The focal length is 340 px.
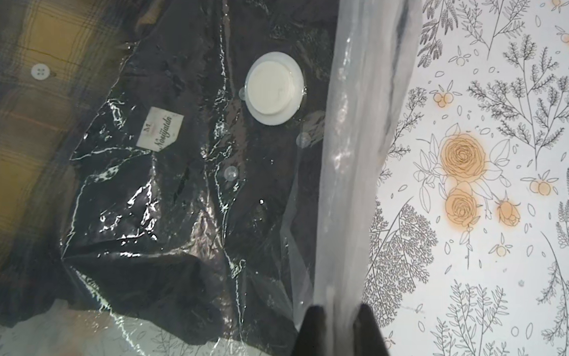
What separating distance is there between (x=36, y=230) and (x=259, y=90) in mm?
183

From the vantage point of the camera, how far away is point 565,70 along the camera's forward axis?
0.891 feet

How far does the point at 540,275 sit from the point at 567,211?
55 mm

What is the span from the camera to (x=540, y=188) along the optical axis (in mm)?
266

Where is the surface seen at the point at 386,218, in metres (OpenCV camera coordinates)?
(0.086, 0.030, 0.282)

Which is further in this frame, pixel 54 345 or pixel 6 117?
pixel 54 345

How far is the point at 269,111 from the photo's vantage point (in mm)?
248

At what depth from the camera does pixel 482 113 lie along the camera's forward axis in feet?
0.915

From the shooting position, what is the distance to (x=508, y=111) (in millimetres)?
276

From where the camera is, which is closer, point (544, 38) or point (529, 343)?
point (529, 343)

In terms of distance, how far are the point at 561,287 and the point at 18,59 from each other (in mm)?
455

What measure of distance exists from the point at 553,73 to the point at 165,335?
1.278 ft

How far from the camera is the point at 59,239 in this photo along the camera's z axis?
27.5cm

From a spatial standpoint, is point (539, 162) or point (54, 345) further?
point (54, 345)

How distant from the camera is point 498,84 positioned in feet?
0.917

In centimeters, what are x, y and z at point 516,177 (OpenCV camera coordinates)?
(19.7, 0.0, 26.9)

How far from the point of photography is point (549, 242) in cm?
26.1

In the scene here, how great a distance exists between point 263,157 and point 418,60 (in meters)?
0.165

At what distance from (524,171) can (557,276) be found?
7.9 centimetres

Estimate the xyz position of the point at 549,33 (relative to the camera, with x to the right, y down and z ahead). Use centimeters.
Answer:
(25.0, -12.6, 27.7)

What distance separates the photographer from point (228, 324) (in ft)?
0.895
